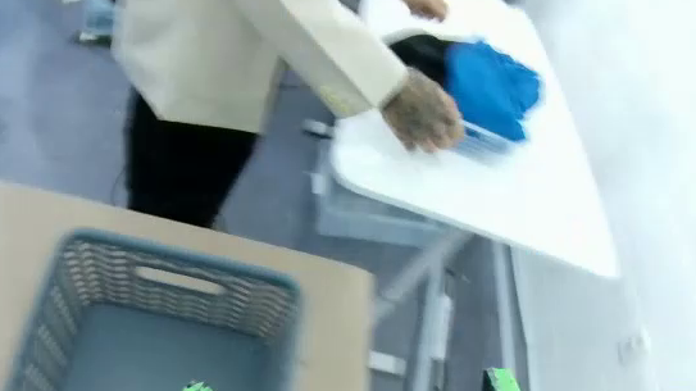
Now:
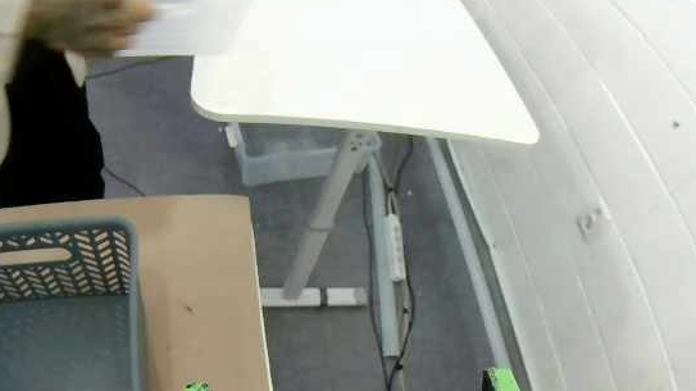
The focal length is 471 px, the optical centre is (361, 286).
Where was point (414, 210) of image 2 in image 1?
[466, 297]
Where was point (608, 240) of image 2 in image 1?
[642, 369]
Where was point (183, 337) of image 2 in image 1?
[296, 389]
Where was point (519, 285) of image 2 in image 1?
[547, 390]
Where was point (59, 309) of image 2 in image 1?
[181, 330]
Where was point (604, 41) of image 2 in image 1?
[683, 183]
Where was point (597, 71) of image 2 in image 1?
[670, 209]
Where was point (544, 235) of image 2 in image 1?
[583, 350]
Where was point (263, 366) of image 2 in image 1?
out of view
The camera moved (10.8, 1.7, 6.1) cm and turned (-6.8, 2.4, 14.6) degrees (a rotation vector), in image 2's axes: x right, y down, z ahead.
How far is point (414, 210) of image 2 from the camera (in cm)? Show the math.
In image 1: (466, 297)
Lens distortion: small
Without the rotation = (466, 297) rotated by (6.8, -2.4, -14.6) degrees = (439, 217)
Parallax in x = 439 - 414 = 25 px
Pixels from centre = 439 - 361 = 78 px
Depth = (focal length * move right - pixels from centre * move ahead) / parallax = (471 * 10.8 - 78 * 6.1) / 25 = (5086.8 - 475.8) / 25 = 4611 / 25 = 184.4 cm
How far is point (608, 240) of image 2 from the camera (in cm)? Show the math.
In image 1: (642, 369)
Lens distortion: too large to triangulate
Estimated depth: about 117.7 cm
